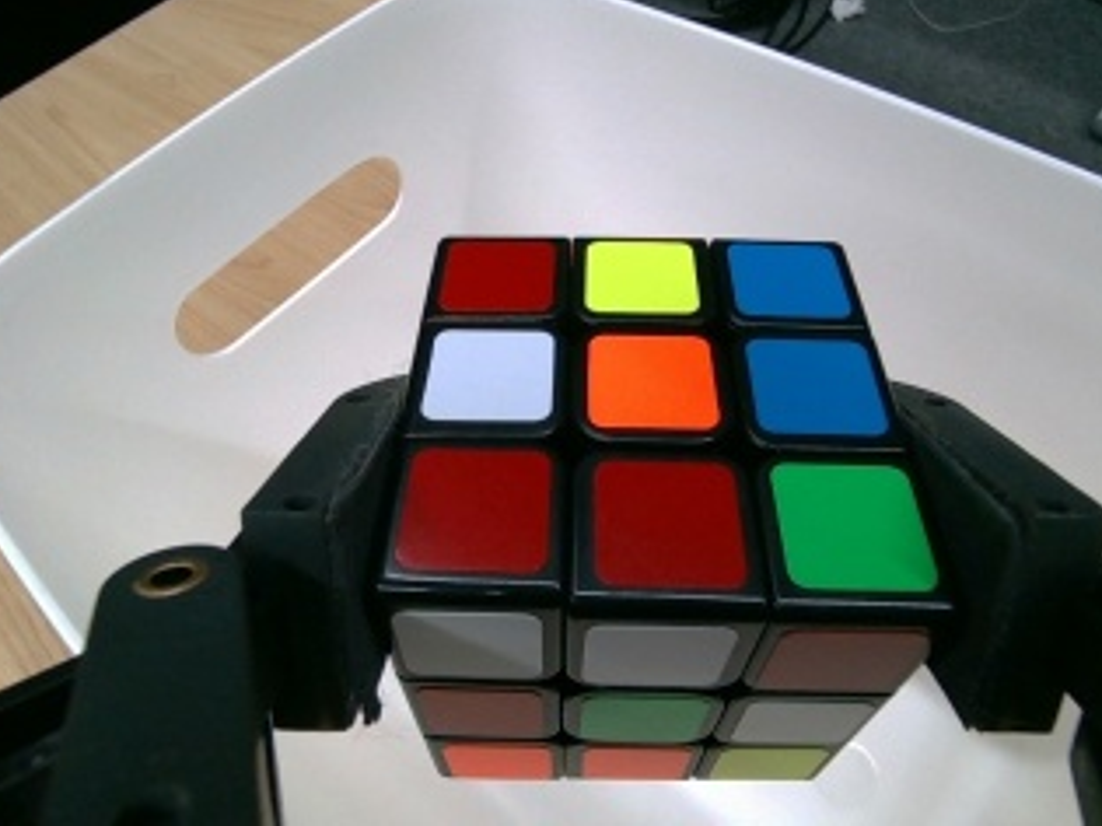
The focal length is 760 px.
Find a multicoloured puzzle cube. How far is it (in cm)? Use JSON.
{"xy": [662, 593], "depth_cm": 7.4}
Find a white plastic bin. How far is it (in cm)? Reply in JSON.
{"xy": [568, 117], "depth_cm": 23.2}
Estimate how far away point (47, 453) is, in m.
0.175
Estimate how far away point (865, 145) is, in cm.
17.7
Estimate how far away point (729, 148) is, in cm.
20.4
